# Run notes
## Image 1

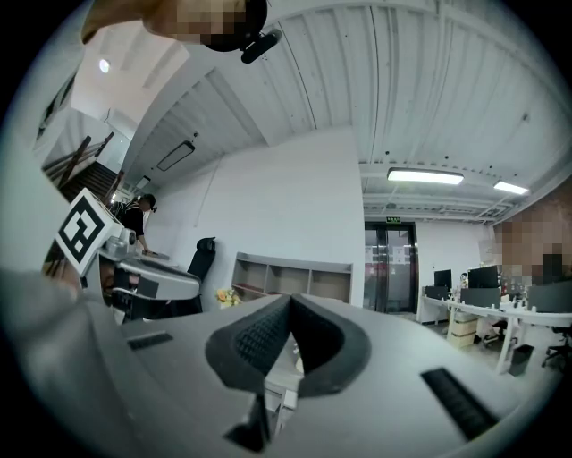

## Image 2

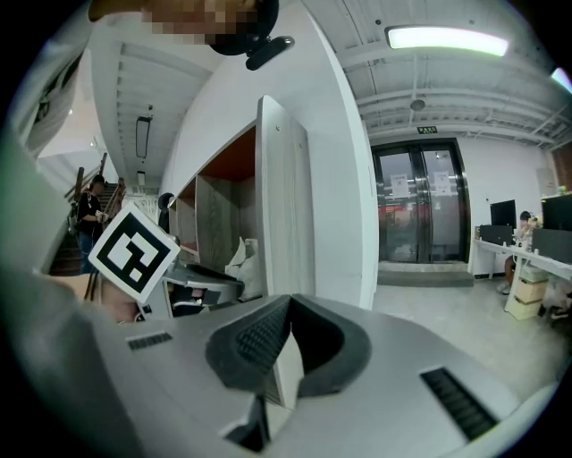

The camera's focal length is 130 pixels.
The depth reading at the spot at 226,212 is 0.4 m.
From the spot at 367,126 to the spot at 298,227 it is 2.9 m.
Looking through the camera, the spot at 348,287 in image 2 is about 0.2 m away.
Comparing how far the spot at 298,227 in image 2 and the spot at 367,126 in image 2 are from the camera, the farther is the spot at 367,126 in image 2.
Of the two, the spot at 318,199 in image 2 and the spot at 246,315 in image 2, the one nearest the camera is the spot at 246,315 in image 2.
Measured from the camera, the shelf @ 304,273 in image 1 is 1.0 m away.
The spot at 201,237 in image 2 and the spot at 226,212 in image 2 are 0.1 m apart.
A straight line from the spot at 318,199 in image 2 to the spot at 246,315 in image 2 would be 0.2 m long.
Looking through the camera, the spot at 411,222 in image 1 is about 2.9 m away.
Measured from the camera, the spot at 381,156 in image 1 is 1.6 m away.
